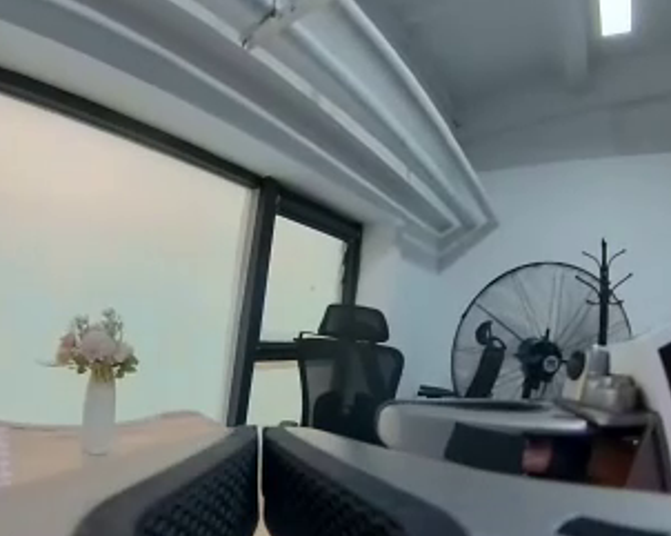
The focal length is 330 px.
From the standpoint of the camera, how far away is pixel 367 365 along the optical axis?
1.651 meters

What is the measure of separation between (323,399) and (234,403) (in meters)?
0.438

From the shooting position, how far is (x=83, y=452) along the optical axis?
0.569 meters

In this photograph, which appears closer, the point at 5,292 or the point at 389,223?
the point at 5,292

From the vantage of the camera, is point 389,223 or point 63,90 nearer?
point 63,90

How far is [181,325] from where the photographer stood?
137.7 centimetres

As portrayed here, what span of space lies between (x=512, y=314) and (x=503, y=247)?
5.351 feet

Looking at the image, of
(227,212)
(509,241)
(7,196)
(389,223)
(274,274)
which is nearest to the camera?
(7,196)

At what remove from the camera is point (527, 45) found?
2392 millimetres

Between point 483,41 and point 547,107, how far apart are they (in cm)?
88.7

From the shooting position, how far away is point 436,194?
2.377 m

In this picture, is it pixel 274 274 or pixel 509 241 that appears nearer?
pixel 274 274

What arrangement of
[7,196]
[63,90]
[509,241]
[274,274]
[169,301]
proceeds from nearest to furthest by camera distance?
[7,196] < [63,90] < [169,301] < [274,274] < [509,241]

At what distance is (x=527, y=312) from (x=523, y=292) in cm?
8.6

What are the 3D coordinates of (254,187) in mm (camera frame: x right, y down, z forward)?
(-416, -424, 1692)

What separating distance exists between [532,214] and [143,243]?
2.927m

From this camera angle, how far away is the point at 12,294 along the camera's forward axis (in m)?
0.806

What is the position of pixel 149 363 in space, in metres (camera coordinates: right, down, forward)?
(-0.770, 0.417, 1.248)

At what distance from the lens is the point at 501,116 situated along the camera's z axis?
9.852ft

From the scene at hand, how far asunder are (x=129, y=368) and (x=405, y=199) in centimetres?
213.3

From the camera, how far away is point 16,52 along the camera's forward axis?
625 mm

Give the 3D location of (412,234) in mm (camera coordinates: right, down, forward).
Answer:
(599, -256, 2639)

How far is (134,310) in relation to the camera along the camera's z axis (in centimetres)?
119.4
